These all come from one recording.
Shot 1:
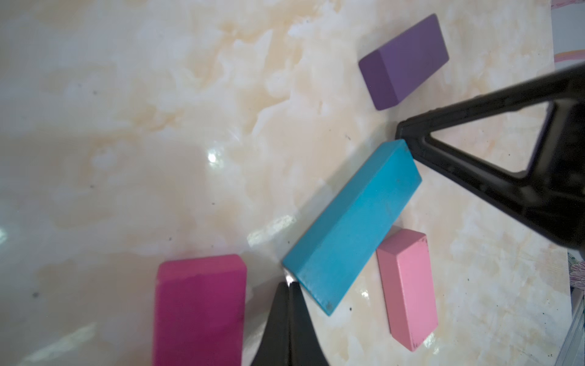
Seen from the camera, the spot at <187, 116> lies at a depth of 3.1 in.
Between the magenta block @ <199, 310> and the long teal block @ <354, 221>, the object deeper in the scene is the long teal block.
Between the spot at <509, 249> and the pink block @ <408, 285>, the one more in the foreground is the pink block @ <408, 285>.
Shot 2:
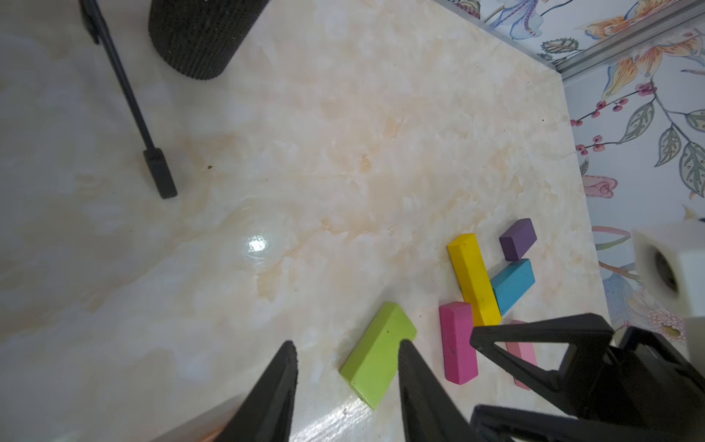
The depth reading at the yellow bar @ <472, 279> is 9.4 in.
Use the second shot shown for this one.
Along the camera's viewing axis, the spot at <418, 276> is 8.7 in out.
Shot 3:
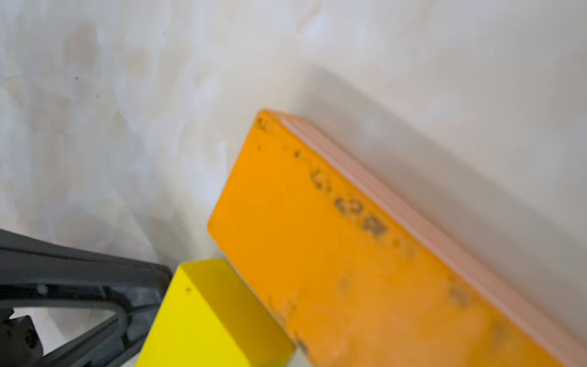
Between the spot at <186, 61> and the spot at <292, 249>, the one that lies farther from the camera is the spot at <186, 61>.
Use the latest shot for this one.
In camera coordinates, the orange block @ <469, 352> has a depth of 2.1 in.
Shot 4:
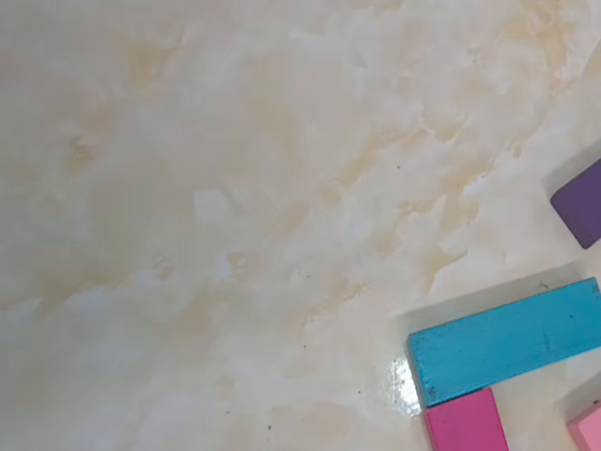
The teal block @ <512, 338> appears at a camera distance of 9.0 in.
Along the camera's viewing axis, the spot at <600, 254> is 9.9 in out.
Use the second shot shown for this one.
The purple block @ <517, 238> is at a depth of 11.7 in.
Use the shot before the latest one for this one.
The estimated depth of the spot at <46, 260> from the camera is 3.5 in.
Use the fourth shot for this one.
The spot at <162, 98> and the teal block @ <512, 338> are 7.2 in apart.
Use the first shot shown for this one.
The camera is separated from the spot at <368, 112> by 4.8 in.
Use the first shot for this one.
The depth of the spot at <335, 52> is 4.3 in.
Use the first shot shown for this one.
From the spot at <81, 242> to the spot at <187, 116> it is 2.0 in.
